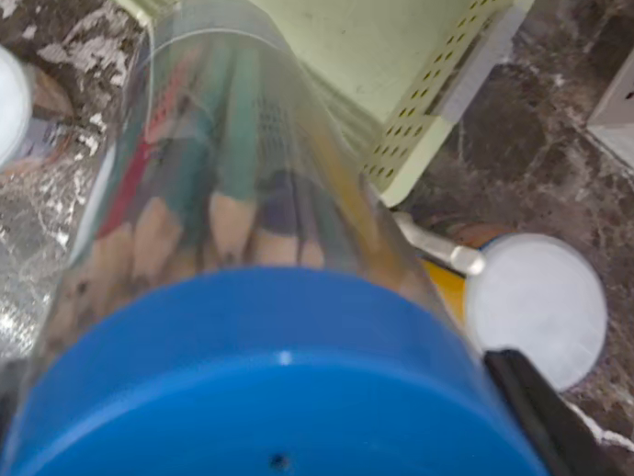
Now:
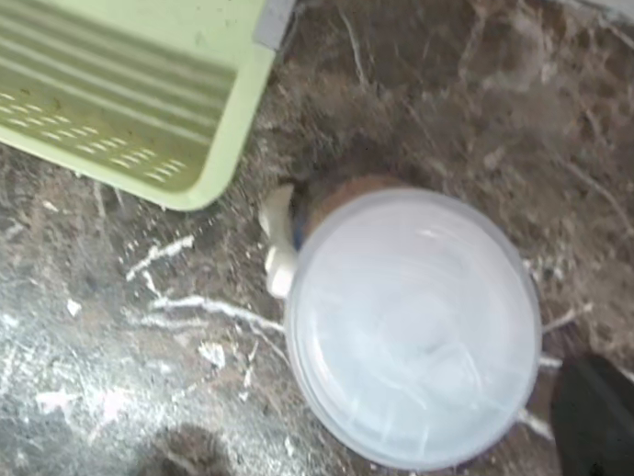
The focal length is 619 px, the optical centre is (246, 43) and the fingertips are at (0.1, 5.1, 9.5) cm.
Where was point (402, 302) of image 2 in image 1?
[536, 299]
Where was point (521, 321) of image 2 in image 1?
[597, 331]
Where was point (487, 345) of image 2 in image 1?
[576, 337]
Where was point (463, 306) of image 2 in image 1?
[569, 312]
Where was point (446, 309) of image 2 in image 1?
[559, 311]
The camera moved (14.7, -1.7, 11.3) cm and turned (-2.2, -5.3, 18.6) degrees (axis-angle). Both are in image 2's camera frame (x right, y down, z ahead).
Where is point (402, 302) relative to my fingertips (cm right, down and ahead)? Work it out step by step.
In image 1: (536, 299)
Lens distortion: small
Without the rotation = (536, 299) rotated by (2.2, 5.3, -18.6) degrees = (671, 166)
Parallax in x = 671 - 402 = 269 px
Pixels from centre = 671 - 246 = 425 px
Depth = (focal length · move right - pixels from centre · move ahead) / parallax = (619 · 14.7 - 425 · 11.3) / 269 = (9099.3 - 4802.5) / 269 = 4296.8 / 269 = 16.0 cm
Right of the camera ≈ 4.0 cm
Down from the camera ≈ 6.2 cm
From the fingertips = (right, down, depth) - fingertips = (4.0, 6.2, 16.0) - (0.1, 5.1, 9.5) = (3.9, 1.1, 6.5) cm
Between the fingers? no
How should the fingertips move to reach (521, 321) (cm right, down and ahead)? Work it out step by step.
In image 1: (597, 331)
Lens distortion: small
Without the rotation = (597, 331) rotated by (2.2, 5.3, -18.6) degrees = (746, 179)
Parallax in x = 746 - 521 = 225 px
Pixels from centre = 746 - 246 = 500 px
Depth = (focal length · move right - pixels from centre · move ahead) / parallax = (619 · 14.7 - 500 · 11.3) / 225 = (9099.3 - 5650) / 225 = 3449.3 / 225 = 15.3 cm
Right of the camera ≈ 6.8 cm
Down from the camera ≈ 6.4 cm
From the fingertips = (right, down, depth) - fingertips = (6.8, 6.4, 15.3) - (0.1, 5.1, 9.5) = (6.7, 1.3, 5.8) cm
Between the fingers? no
